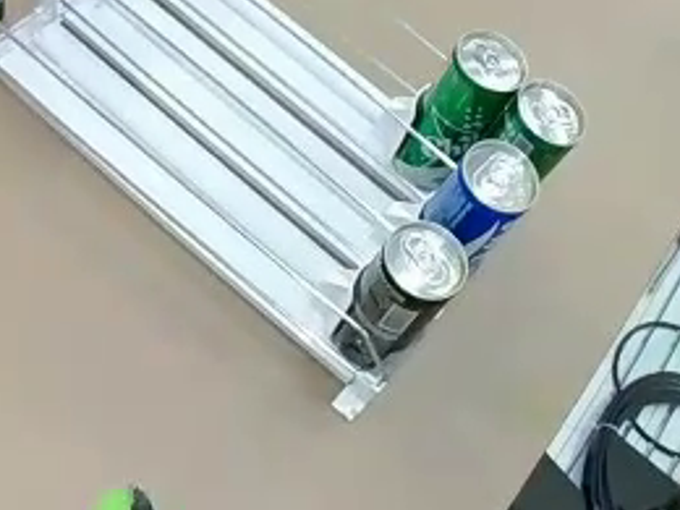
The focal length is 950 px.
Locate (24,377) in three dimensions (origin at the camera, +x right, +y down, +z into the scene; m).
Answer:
(-0.198, 0.078, 0.571)

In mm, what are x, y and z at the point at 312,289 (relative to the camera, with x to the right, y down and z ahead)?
(-19, 23, 652)

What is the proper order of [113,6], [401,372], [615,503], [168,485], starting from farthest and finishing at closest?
[615,503] > [113,6] > [401,372] > [168,485]

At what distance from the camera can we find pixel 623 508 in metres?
0.807

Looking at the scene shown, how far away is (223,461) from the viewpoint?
23.12 inches

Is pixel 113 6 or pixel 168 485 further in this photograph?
pixel 113 6

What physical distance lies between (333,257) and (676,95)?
0.418 metres

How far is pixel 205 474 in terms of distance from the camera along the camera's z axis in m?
0.580

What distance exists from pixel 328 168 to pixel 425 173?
73 mm

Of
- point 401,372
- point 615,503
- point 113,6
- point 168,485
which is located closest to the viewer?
point 168,485

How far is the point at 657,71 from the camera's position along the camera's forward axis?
879 mm

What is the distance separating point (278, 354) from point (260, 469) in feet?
0.265

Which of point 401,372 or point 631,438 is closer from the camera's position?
point 401,372

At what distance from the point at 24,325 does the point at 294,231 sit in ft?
0.654

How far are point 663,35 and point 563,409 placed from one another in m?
0.439

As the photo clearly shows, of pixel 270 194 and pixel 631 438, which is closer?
pixel 270 194

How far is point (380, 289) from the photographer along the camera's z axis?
0.551 m

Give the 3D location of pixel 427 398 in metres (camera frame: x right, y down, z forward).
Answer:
(0.060, 0.100, 0.650)

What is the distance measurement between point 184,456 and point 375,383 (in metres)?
0.133

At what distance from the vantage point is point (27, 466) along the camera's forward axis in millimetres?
547

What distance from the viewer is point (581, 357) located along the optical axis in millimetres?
703

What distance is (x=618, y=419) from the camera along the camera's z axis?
2.810 ft

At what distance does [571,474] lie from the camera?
821 mm
